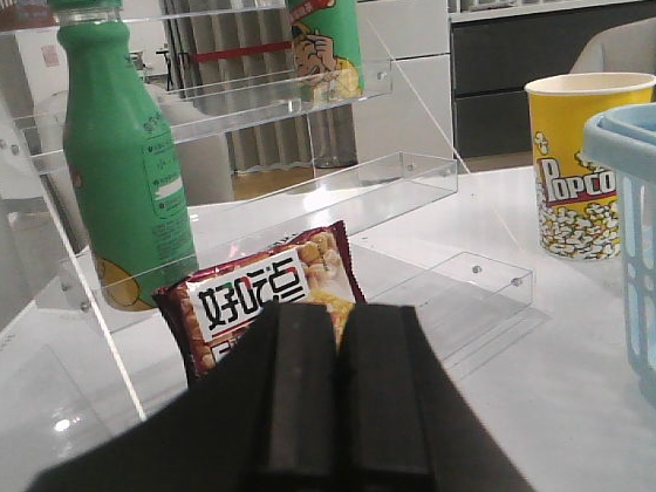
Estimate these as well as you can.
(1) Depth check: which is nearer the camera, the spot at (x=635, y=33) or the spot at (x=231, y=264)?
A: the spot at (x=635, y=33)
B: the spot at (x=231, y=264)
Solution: B
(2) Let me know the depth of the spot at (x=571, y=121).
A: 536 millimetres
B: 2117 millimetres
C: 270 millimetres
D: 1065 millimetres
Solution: A
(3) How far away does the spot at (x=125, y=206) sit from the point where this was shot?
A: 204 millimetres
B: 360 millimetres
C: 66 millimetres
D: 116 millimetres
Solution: B
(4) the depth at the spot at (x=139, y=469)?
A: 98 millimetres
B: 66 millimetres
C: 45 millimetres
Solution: B
